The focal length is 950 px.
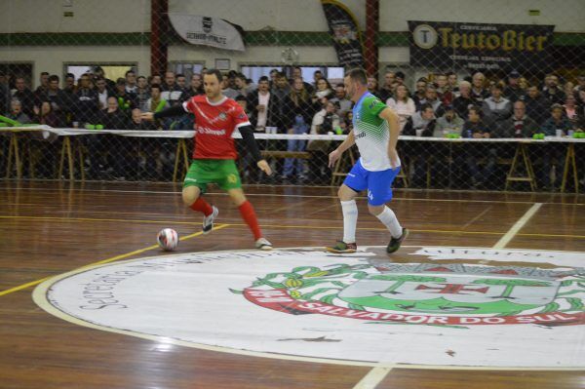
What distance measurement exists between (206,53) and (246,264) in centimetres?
1341

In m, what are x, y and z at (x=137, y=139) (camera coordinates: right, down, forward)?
(-2.53, -0.89, 15.50)

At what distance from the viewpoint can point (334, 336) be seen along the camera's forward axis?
14.1 feet

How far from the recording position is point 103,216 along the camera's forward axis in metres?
9.94

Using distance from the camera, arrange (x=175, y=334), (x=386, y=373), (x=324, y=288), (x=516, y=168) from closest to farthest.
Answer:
(x=386, y=373), (x=175, y=334), (x=324, y=288), (x=516, y=168)

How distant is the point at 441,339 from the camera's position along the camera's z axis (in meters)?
4.25

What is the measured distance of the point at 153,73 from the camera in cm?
1873

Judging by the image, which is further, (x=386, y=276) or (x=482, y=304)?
(x=386, y=276)

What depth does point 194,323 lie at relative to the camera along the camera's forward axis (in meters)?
4.62

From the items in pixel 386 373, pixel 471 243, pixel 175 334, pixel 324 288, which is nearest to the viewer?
pixel 386 373

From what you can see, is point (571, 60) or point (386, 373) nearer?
point (386, 373)

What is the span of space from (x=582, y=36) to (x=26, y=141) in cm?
1036

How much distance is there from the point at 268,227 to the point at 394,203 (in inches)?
129

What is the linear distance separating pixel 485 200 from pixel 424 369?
29.7ft

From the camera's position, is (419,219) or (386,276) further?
(419,219)

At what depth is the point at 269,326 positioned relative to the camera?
14.9ft

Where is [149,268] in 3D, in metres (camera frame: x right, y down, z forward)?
(-0.95, 0.49, 6.33)

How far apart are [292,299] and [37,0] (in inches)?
648

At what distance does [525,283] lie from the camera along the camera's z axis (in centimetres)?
575

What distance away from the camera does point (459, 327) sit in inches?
177

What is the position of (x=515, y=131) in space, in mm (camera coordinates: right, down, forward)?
(3255, -926, 13859)

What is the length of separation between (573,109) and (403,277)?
8594 millimetres

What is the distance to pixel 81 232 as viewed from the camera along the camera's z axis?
851 cm
